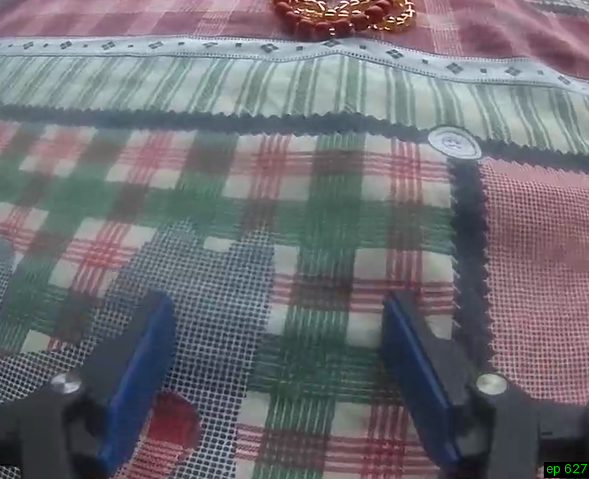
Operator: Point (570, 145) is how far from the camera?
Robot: 0.165 m
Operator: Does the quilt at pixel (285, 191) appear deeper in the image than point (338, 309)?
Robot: yes
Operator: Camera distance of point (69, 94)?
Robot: 0.195 m
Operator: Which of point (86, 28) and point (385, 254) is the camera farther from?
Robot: point (86, 28)
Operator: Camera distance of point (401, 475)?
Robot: 0.103 m
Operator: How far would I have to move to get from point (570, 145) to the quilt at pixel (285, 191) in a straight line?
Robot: 0.133 m
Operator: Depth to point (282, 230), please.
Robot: 0.146 m
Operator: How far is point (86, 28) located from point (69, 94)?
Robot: 0.072 m
